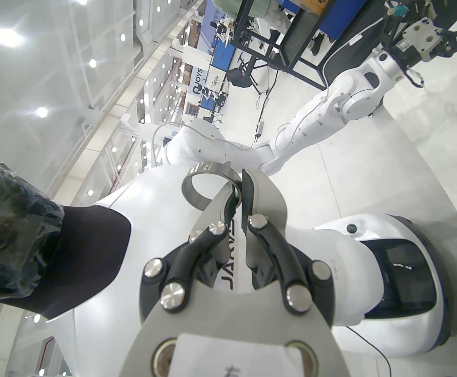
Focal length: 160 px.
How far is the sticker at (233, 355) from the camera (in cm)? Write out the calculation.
Real size: about 3.6 cm
Endpoints: (173, 355), (300, 355)
Size in the image = 300 - 173 = 127 px
Depth = focal length * real size / size in the image = 160 * 3.6 / 127 = 4.5 cm
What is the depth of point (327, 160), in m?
1.353
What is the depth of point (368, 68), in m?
0.338
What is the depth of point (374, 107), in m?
0.355
